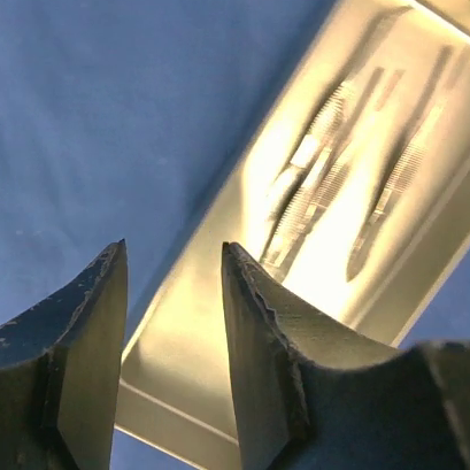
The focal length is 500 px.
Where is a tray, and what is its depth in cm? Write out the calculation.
Location: (423, 102)
Endpoints: (234, 169), (427, 302)
Apparent size = sqrt((427 - 234)**2 + (302 - 169)**2) = 234 px
Actual size ~ 9.0 cm
Distance from the camera = focal length * actual size / apparent size = 500 * 9.0 / 234 = 19.2 cm
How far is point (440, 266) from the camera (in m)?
0.190
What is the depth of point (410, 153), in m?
0.197
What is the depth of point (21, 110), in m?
0.193
